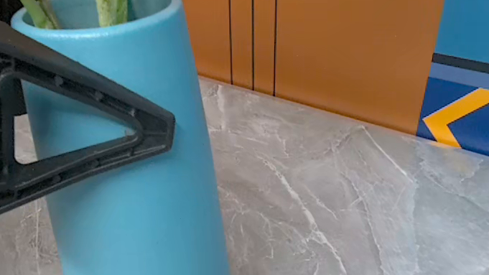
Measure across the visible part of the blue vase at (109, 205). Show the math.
Physical size ≈ 7.9 cm
Edge pixels: (50, 217), (216, 185)
Apparent size = √((216 - 50)² + (217 - 185)²) = 169 px
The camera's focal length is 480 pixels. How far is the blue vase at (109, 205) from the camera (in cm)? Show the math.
Distance = focal length × physical size / apparent size = 480 × 7.9 / 169 = 22.4 cm
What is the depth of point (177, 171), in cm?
21.5
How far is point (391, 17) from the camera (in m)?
0.543
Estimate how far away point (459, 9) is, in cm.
50.0
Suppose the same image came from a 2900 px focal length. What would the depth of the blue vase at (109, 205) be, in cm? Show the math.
Distance = focal length × physical size / apparent size = 2900 × 7.9 / 169 = 135.6 cm
